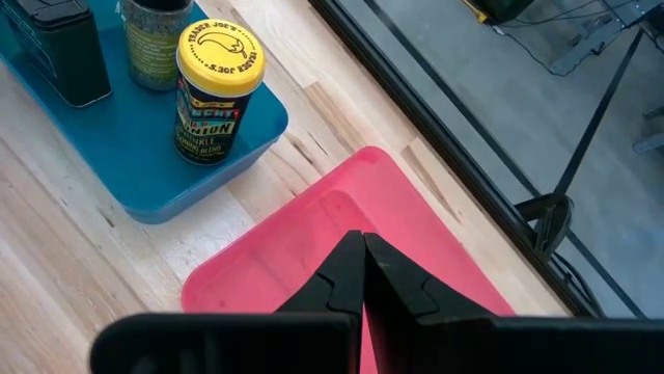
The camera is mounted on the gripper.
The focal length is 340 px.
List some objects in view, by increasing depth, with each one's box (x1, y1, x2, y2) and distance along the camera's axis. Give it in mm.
- yellow lid seasoning jar: [174, 20, 266, 164], 189 mm
- black spice tin: [0, 0, 111, 107], 198 mm
- blue plastic tray: [0, 0, 287, 223], 261 mm
- pink plastic tray: [182, 148, 514, 315], 316 mm

